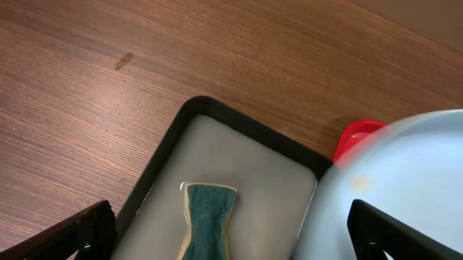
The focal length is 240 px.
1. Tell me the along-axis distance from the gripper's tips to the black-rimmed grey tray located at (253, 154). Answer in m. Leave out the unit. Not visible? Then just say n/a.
0.169
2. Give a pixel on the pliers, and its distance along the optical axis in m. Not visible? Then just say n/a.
n/a
